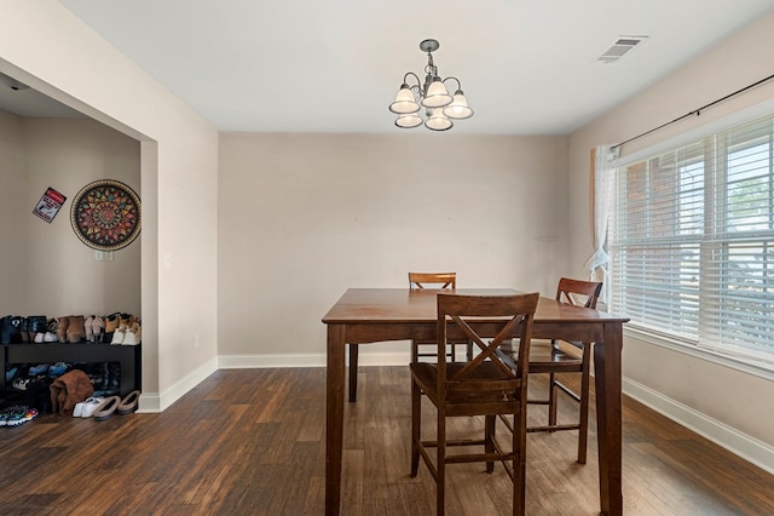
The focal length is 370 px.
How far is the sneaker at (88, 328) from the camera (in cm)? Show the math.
Edge pixels: (88, 315), (89, 342)
Physical size across the view ≈ 21.2 cm
Size in the image = √((89 − 88)² + (342 − 315)²) = 27 px
Distance = focal length × physical size / size in the image = 370 × 21.2 / 27 = 290.5 cm
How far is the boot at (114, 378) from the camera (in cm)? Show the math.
Edge pixels: (113, 361), (114, 391)
Physical size across the view ≈ 23.9 cm
Size in the image = √((114 − 113)² + (391 − 361)²) = 30 px
Distance = focal length × physical size / size in the image = 370 × 23.9 / 30 = 294.8 cm
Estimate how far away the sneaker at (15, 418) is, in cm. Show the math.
Edge pixels: (1, 418), (33, 415)
Physical size across the view ≈ 22.2 cm
Size in the image = √((33 − 1)² + (418 − 415)²) = 32 px
Distance = focal length × physical size / size in the image = 370 × 22.2 / 32 = 256.7 cm
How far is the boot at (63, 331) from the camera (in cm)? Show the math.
Edge pixels: (64, 316), (60, 342)
Physical size across the view ≈ 20.8 cm
Size in the image = √((64 − 60)² + (342 − 316)²) = 26 px
Distance = focal length × physical size / size in the image = 370 × 20.8 / 26 = 296.0 cm
